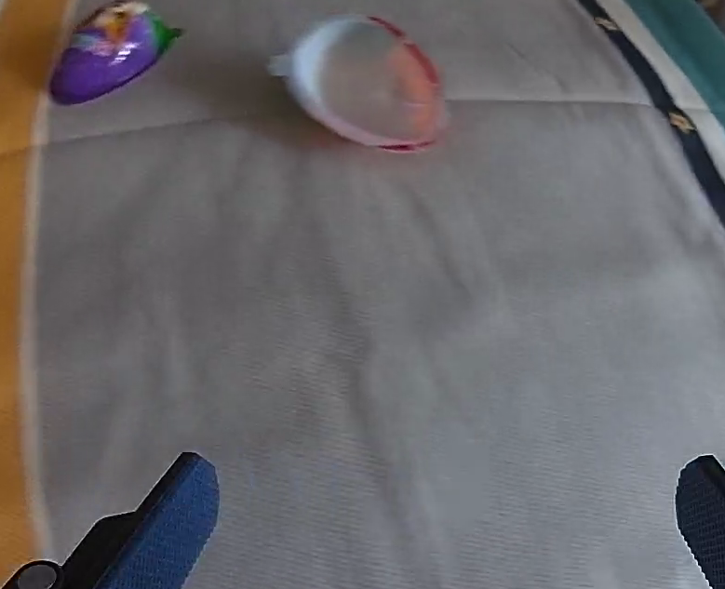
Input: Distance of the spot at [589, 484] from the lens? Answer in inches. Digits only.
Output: 7.0
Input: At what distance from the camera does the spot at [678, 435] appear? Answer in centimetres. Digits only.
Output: 19.0
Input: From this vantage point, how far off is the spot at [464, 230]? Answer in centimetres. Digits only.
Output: 22.0
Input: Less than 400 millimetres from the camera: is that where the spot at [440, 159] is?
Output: Yes
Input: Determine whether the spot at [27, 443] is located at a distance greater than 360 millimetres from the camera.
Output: No
